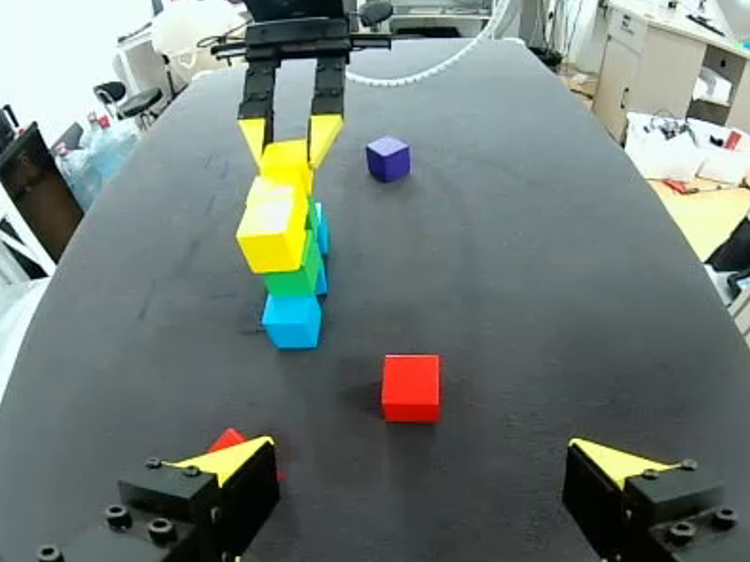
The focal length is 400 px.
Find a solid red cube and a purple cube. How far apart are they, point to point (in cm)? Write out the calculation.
Solid red cube: pixel (411, 374), depth ~ 22.0 cm
Purple cube: pixel (386, 152), depth ~ 35.4 cm
Offset across the image ~ 18.0 cm
Depth offset = 35.4 - 22.0 = 13.4 cm
Total distance = sqrt(offset across the image**2 + depth offset**2) = sqrt(18.0**2 + 13.4**2) = 22.4 cm
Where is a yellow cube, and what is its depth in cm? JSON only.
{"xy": [276, 213], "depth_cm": 21.4}
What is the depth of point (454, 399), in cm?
23.8
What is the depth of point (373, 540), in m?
0.186
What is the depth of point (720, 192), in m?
1.679
